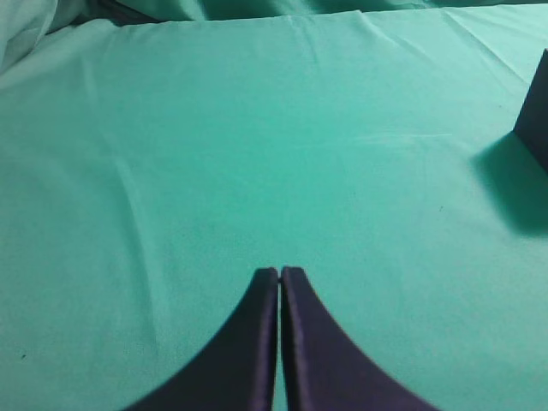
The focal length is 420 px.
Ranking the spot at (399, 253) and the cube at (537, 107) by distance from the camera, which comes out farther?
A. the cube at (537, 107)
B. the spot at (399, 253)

A. the cube at (537, 107)

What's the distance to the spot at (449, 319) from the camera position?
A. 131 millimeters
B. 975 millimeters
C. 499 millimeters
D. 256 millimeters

D. 256 millimeters

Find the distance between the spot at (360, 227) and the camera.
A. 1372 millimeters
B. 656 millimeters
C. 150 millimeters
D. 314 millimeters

D. 314 millimeters

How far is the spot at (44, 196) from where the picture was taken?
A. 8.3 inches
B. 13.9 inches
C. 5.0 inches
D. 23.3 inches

B. 13.9 inches

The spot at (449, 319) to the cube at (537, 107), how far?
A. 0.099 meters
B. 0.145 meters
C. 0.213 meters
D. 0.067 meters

C. 0.213 meters

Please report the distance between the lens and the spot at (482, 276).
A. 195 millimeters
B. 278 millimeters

B. 278 millimeters

